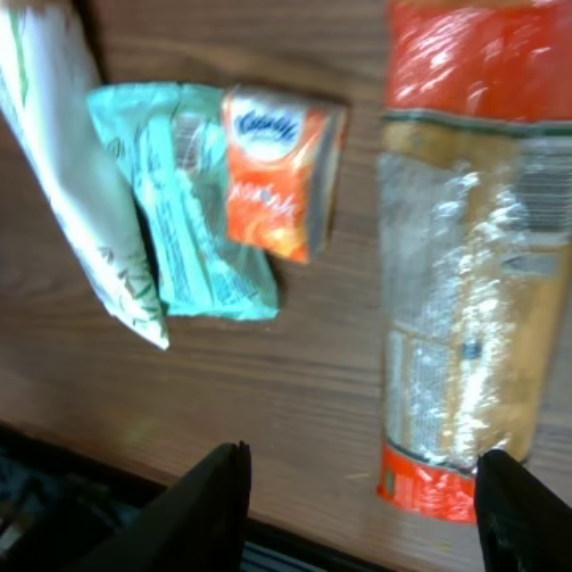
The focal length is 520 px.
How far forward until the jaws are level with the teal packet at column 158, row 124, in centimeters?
~18.2 cm.
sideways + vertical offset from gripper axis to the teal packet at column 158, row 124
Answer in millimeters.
100 mm left / 39 mm up.
